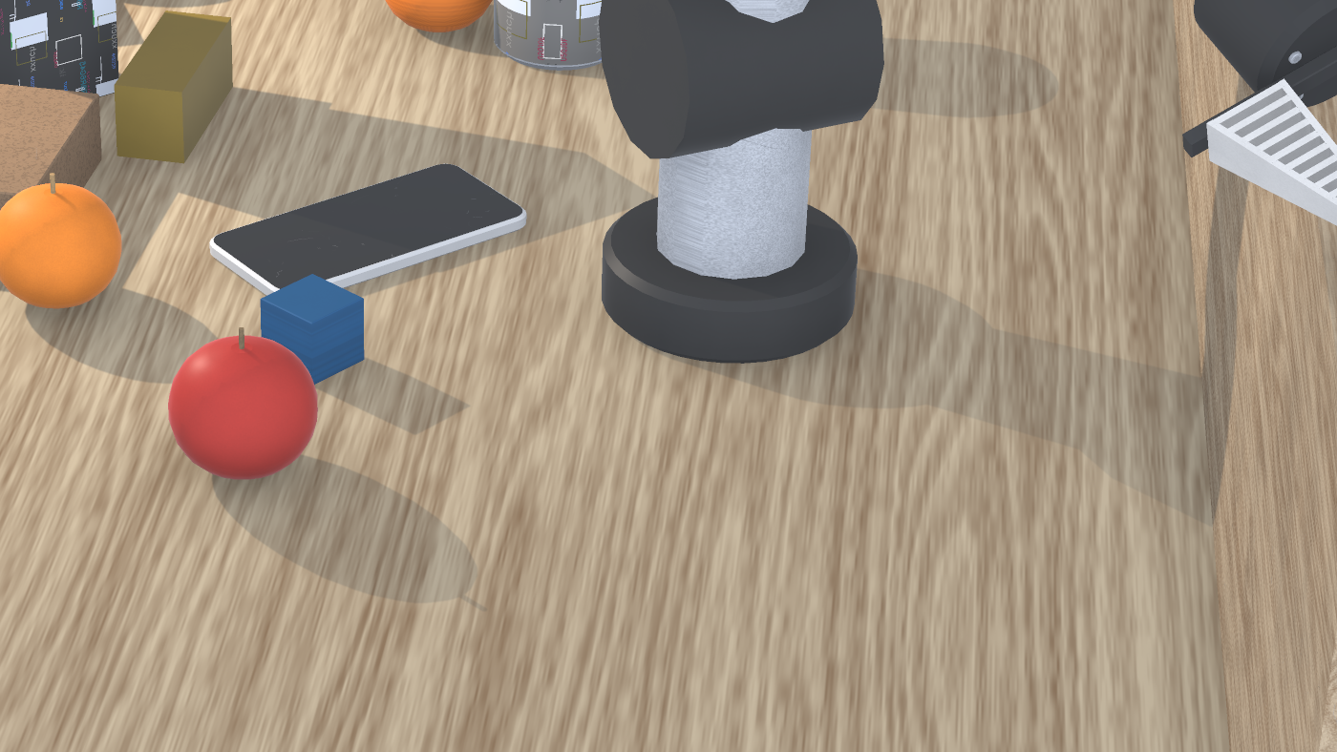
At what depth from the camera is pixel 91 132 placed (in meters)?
2.011

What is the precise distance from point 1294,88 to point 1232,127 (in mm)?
33

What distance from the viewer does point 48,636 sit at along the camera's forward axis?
1648 mm

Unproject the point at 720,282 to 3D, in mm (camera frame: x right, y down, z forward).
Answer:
(26, -46, 1872)

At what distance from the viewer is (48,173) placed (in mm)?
1940

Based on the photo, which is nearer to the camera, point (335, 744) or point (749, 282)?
point (335, 744)

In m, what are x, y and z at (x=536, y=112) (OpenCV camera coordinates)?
(-0.073, -0.146, 2.106)

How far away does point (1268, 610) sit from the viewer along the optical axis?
1.492 m

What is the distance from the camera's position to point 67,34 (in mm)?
2071

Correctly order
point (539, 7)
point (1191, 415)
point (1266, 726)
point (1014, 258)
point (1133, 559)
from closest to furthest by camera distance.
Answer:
point (1266, 726)
point (1133, 559)
point (1191, 415)
point (1014, 258)
point (539, 7)

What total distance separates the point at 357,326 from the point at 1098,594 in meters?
0.392

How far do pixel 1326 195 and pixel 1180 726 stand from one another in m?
0.338

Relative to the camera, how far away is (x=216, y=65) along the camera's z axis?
2.080m

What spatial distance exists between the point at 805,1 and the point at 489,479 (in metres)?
0.274

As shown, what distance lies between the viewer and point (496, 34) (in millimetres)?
2166

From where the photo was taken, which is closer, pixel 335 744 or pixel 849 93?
pixel 335 744

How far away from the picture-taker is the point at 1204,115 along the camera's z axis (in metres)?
1.972

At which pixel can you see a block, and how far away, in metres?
(316, 324), 1.825 metres
